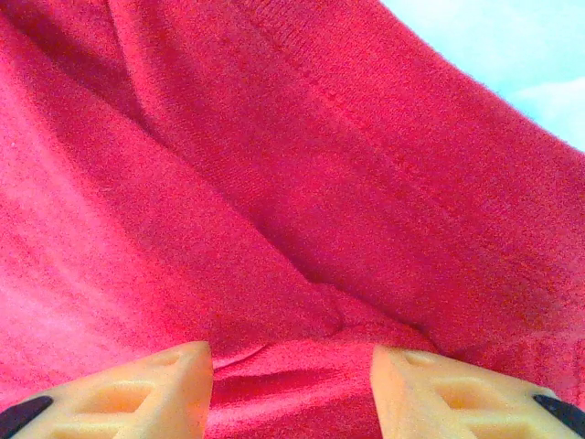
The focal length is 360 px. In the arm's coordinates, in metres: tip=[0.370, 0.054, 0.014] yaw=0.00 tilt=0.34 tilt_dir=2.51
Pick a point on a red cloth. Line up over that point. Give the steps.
Red cloth: pixel (252, 176)
Going straight down, the gripper lands at: (300, 348)
Offset right in the image ≈ -0.011 m
Offset up in the image ≈ 0.047 m
Image right, in the arm's axes = (cos(yaw), sin(yaw)) = (cos(0.00), sin(0.00)) = (1.000, 0.000)
Image up, in the arm's axes = (-sin(yaw), cos(yaw)) = (0.000, 1.000)
Move = offset right × image right + offset up × image up = -0.011 × (1.000, 0.000) + 0.047 × (0.000, 1.000) = (-0.011, 0.047) m
Goal = tip + move = (0.370, 0.054) + (-0.011, 0.047) = (0.359, 0.101) m
Distance to move = √((-0.011)² + 0.047²) = 0.048 m
Already lined up (within 0.02 m)? 0.048 ≥ 0.02, so no
